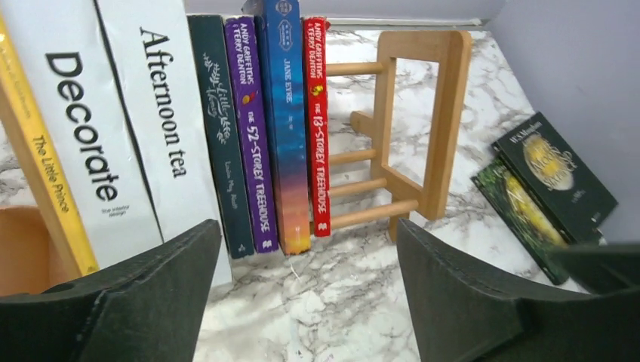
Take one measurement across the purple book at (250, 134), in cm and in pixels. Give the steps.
Physical size ≈ 2.1 cm
Edge pixels: (238, 136), (266, 133)
Apparent size = √((266 - 238)² + (136 - 133)²) = 28 px
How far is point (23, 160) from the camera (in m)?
0.196
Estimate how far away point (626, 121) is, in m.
0.558
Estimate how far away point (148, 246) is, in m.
0.229
